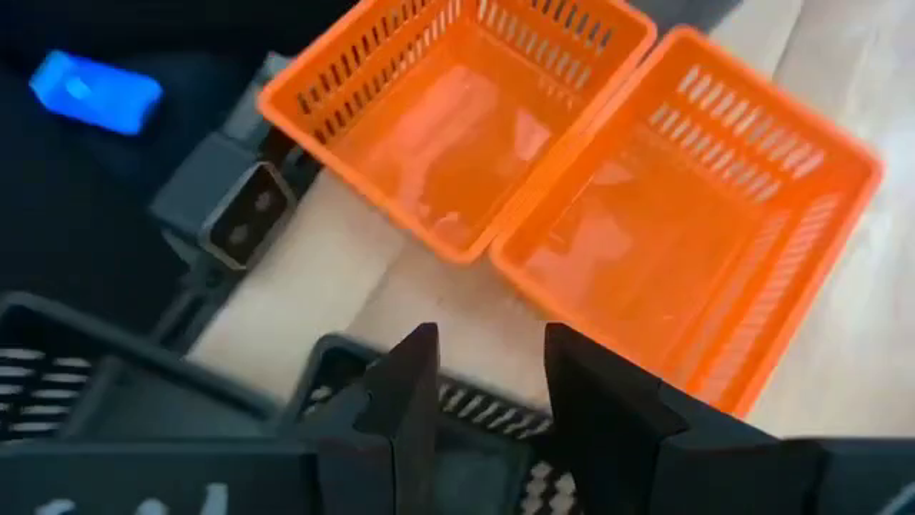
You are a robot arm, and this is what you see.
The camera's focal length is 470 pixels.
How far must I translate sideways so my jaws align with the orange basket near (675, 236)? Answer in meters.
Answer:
About 0.109 m to the right.
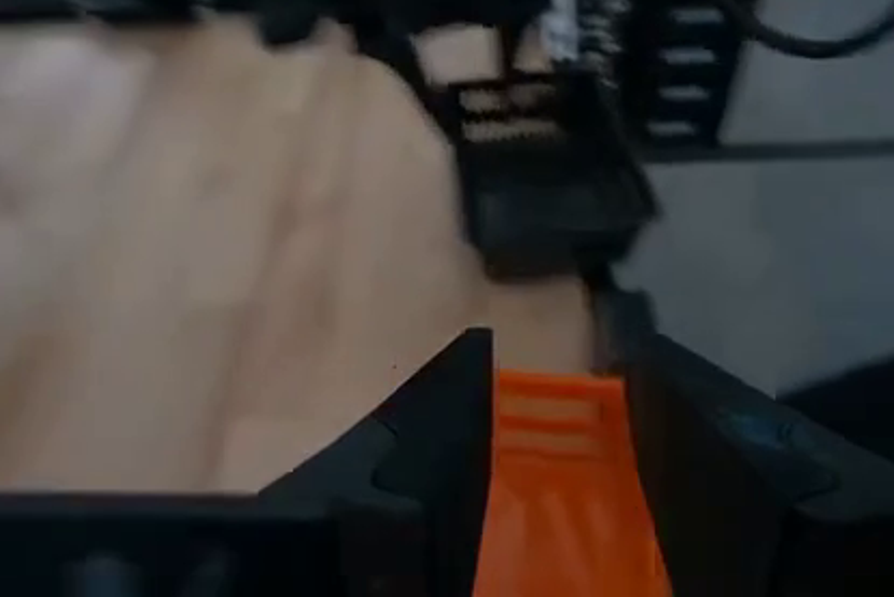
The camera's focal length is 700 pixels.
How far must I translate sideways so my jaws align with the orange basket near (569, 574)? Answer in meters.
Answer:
About 0.019 m to the right.
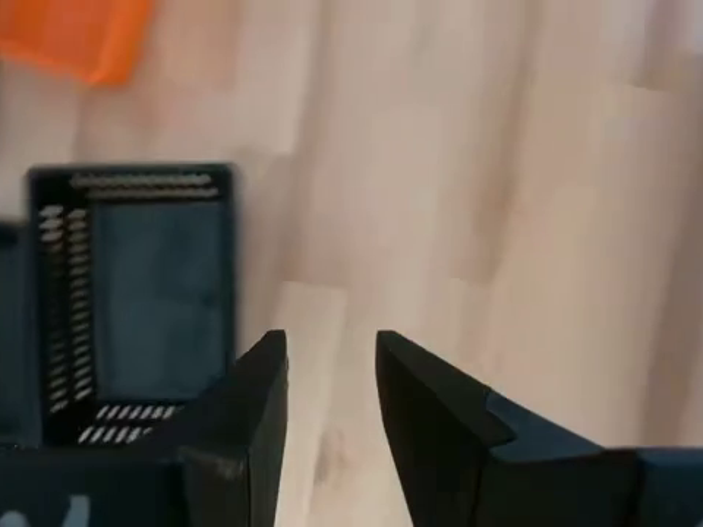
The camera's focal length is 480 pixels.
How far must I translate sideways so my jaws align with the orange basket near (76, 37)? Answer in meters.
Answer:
About 0.145 m to the left.
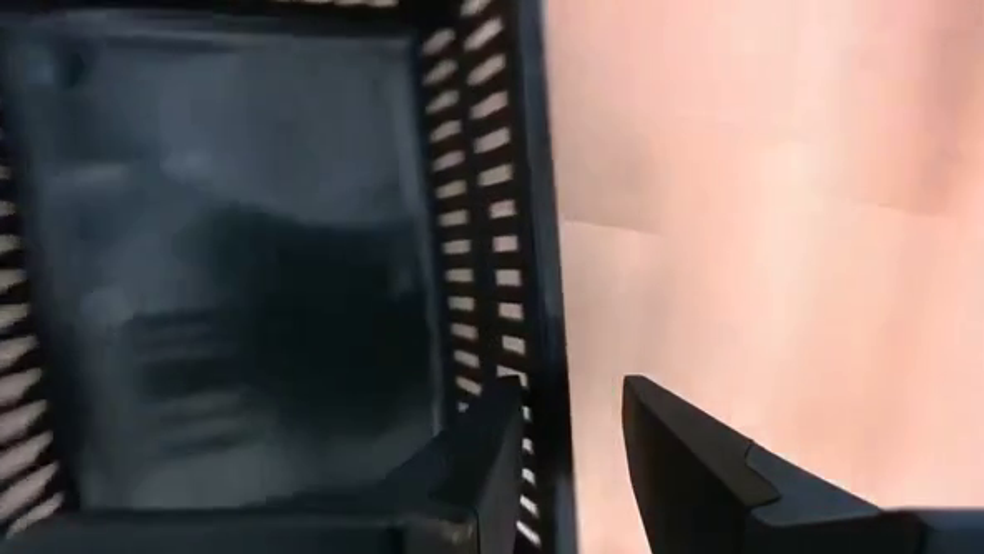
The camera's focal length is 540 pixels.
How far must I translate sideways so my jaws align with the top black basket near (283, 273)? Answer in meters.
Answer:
About 0.072 m to the left.
